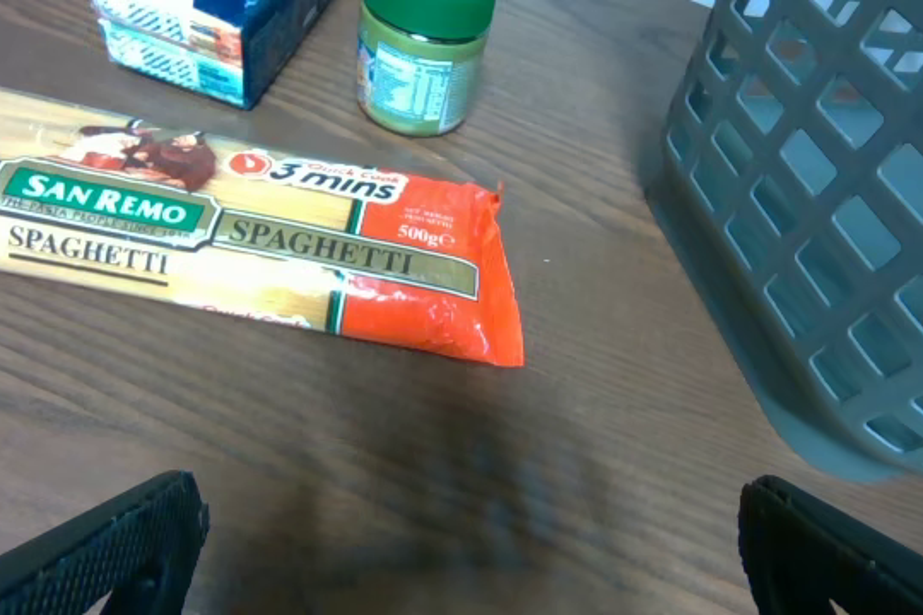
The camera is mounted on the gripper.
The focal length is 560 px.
In pixel coordinates where y counts downward from the top row, which of the San Remo spaghetti pack at (228, 248) or the green-lidded jar at (421, 62) has the smaller y value?
the green-lidded jar
If the camera image were flipped horizontally, on which side of the green-lidded jar at (421, 62) would the San Remo spaghetti pack at (228, 248) appear, right or left?
right
In a frame centered on the San Remo spaghetti pack at (228, 248) with image x pointing right, is the x coordinate of the green-lidded jar at (421, 62) positive or negative?
positive
Using the usual image convention with the origin at the top-left corner, which has a greater row index: the San Remo spaghetti pack at (228, 248) or the green-lidded jar at (421, 62)?
the San Remo spaghetti pack
